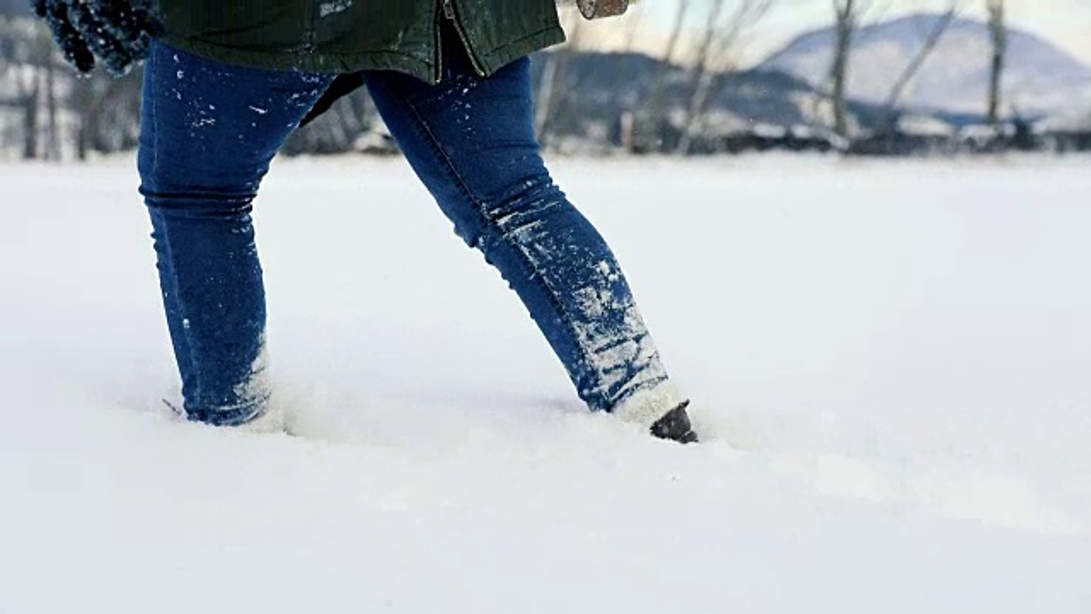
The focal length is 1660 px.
What is the Euclidean distance between the denim pant leg at pixel <213, 217> and the jeans cuff at pixel <230, 413>?
(A) 14 cm
(B) 68 cm
(C) 31 cm
(D) 7 cm
(C)
What's the distance to the denim pant leg at pixel <213, 217> from the camera position?
(A) 261 cm
(B) 132 cm
(A)
The spot at pixel <236, 297> is how far from the spot at pixel <571, 299>?
(A) 53 cm
(B) 26 cm
(A)
What's the distance to the jeans cuff at pixel <230, 413> from the camera position?
(A) 524 cm
(B) 264 cm
(B)
